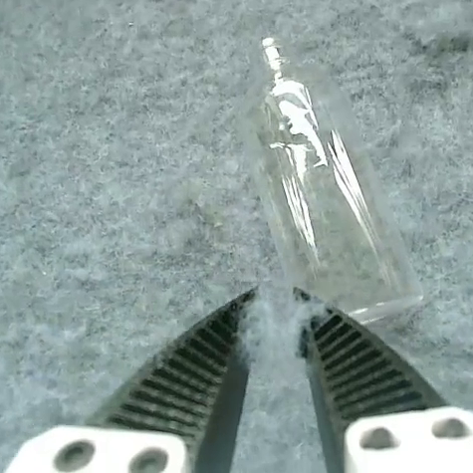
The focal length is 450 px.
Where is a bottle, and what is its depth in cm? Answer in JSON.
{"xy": [343, 253], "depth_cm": 17.6}
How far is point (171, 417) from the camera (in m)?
0.086
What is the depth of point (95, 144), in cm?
19.8
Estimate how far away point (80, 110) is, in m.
0.203
